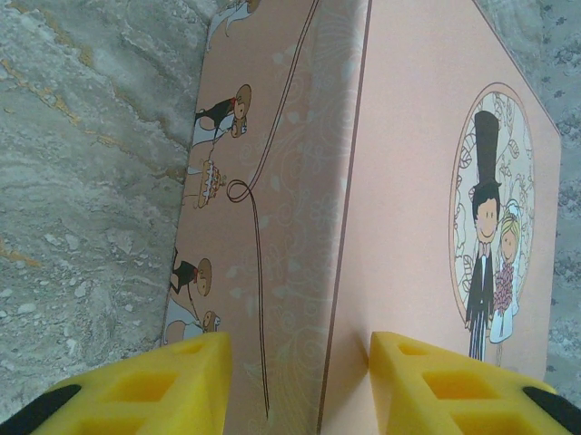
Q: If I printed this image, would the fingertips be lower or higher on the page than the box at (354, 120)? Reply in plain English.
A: The fingertips are lower in the image.
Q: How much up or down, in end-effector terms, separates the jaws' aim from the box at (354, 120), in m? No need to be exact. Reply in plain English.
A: A correction of 0.06 m up.
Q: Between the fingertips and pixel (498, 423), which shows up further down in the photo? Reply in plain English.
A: Pixel (498, 423) is further down in the photo.
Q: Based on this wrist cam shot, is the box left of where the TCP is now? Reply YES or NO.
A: NO
